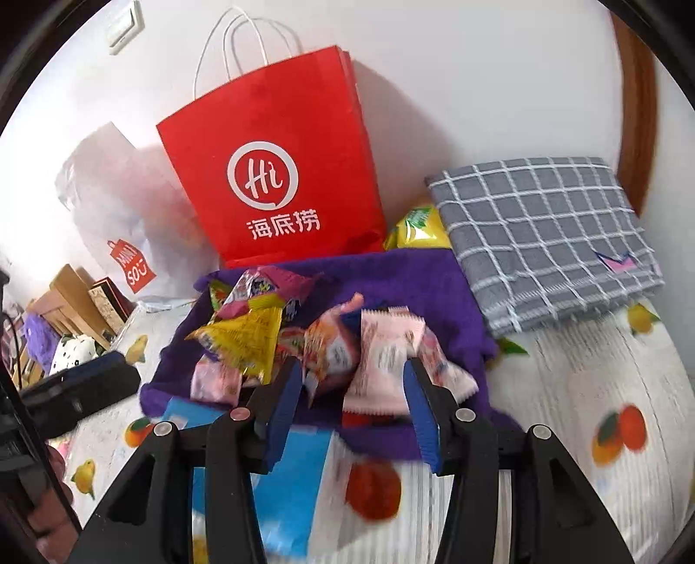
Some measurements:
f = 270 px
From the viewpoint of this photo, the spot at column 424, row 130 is 30 cm away.
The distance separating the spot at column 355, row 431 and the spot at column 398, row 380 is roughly 5 cm.
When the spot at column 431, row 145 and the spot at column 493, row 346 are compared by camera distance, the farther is the spot at column 431, row 145.
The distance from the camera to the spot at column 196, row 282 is 36 cm.
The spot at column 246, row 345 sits 22 cm from the camera.
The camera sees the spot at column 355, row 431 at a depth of 17 cm.
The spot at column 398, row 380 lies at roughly 18 cm from the camera.
